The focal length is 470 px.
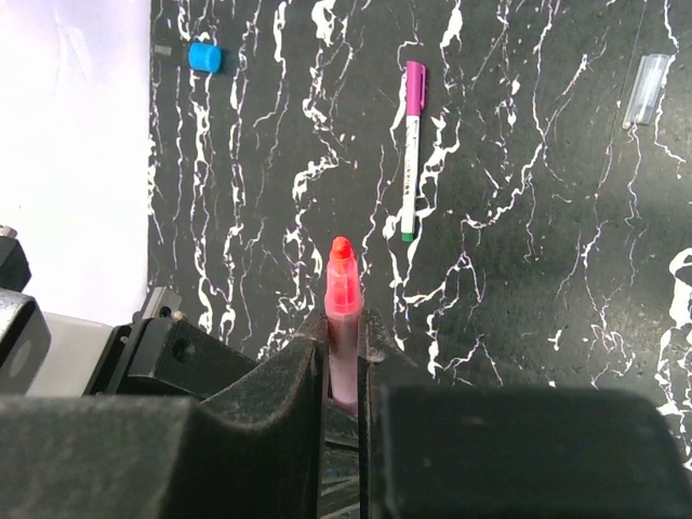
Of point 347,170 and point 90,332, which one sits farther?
point 347,170

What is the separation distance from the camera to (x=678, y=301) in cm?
28.6

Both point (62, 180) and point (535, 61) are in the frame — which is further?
point (62, 180)

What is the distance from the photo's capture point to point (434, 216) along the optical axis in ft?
1.243

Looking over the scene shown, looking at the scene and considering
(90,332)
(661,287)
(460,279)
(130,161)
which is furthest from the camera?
(130,161)

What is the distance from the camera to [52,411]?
0.113ft

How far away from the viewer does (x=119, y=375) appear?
0.522ft

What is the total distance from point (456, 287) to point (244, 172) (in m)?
0.257

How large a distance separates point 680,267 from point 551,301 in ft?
0.272

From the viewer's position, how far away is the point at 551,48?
311 mm

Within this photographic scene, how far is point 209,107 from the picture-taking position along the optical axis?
20.32 inches

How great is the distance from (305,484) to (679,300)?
305mm

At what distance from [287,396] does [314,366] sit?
1.9 cm

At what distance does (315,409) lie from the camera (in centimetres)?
8.8

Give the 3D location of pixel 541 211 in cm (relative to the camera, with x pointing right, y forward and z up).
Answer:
(14.0, 32.9, 3.5)

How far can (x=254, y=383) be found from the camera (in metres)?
0.088

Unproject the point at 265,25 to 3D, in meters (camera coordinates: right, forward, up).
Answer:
(-0.077, 0.455, 0.225)

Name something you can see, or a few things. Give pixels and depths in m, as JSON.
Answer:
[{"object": "desk", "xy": [560, 217], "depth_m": 0.322}, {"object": "pink highlighter", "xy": [342, 308], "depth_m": 0.134}]
